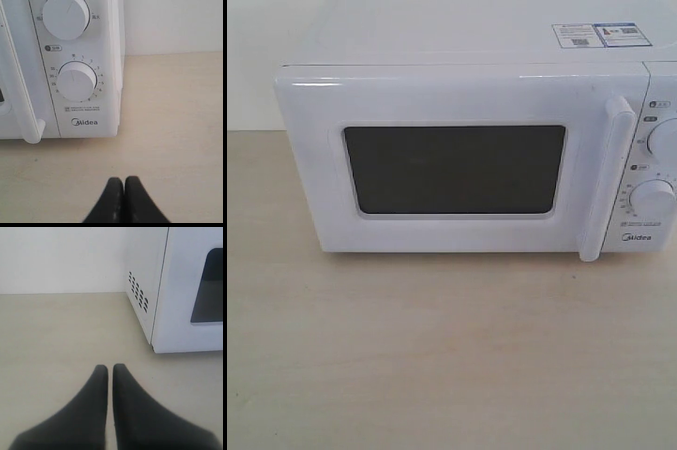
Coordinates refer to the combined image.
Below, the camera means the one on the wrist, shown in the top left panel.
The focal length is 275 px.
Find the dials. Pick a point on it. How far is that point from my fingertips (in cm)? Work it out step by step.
Where the fingertips would meet: pixel (122, 195), depth: about 12.0 cm
Dials: pixel (77, 79), depth: about 31.9 cm
Forward = object depth - fingertip depth = 31.9 - 12.0 = 19.9 cm
Right of the fingertips: about -5.4 cm
Down from the fingertips: about -8.1 cm
Distance = sqrt(forward^2 + right^2 + down^2) = sqrt(19.9^2 + (-5.4)^2 + (-8.1)^2) = 22.2 cm
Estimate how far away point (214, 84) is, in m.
0.536
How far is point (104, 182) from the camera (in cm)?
34.4
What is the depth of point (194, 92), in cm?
51.6
